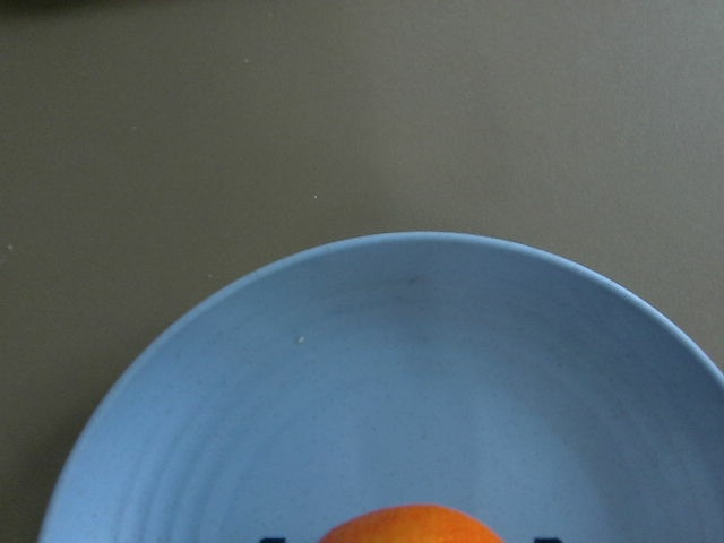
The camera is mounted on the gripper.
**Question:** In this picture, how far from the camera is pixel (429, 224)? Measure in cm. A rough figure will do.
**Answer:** Depth: 19 centimetres.

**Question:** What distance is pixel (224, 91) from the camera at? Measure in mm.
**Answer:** Maybe 187 millimetres.

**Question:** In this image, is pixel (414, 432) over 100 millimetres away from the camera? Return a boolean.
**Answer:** true

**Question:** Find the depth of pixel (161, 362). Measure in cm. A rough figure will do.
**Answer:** Estimated at 15 centimetres.

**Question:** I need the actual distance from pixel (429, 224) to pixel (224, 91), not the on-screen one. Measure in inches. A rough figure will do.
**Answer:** Estimated: 3 inches.

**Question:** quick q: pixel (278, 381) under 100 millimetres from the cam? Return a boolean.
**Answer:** false

